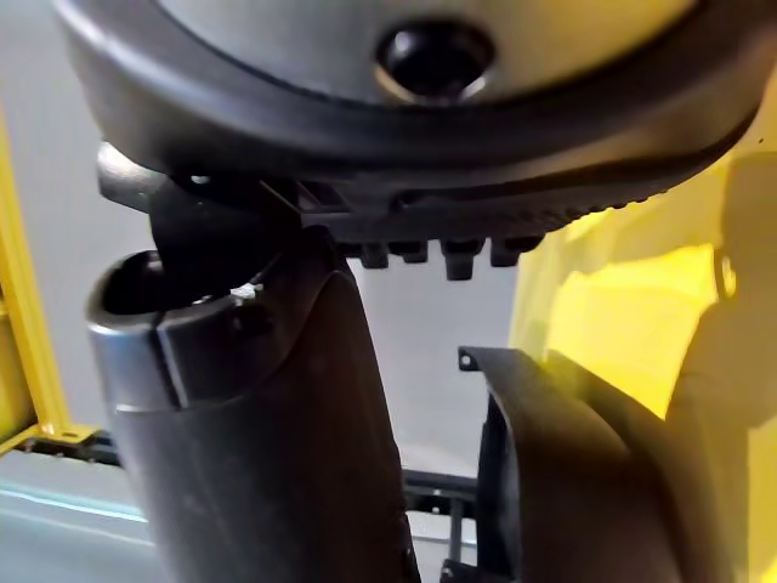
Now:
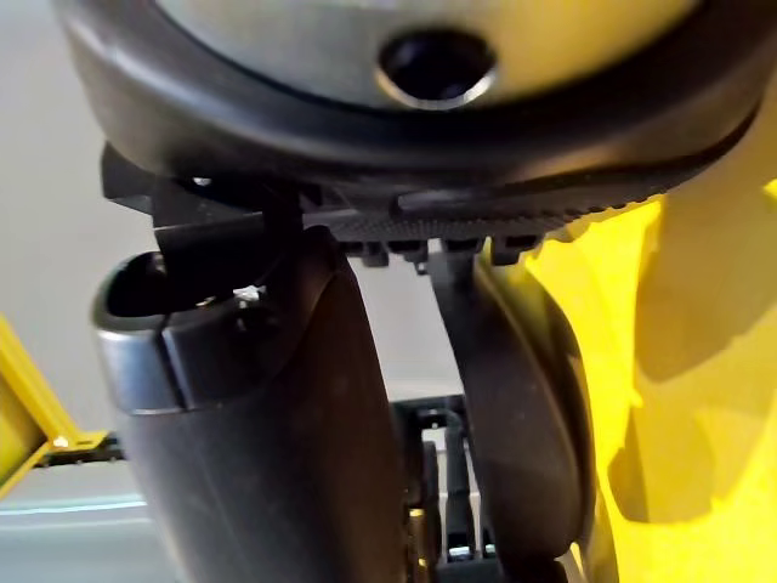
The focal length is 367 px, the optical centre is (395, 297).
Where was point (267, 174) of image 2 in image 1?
on the gripper
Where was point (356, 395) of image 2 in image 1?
on the gripper
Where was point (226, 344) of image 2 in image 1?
on the gripper
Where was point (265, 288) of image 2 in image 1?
on the gripper
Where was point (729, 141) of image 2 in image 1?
on the gripper
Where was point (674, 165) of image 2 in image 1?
on the gripper
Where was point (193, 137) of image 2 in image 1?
on the gripper
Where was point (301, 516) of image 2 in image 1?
on the gripper
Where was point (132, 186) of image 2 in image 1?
on the gripper
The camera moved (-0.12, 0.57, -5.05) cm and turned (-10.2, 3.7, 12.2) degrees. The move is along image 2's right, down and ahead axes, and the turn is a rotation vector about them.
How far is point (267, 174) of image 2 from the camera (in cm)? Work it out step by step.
Same point in image 1: it moves with the camera, so can't triangulate
Estimated depth ≈ 6.4 cm
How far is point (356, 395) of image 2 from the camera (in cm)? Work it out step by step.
Same point in image 1: it moves with the camera, so can't triangulate
Estimated depth ≈ 7.7 cm
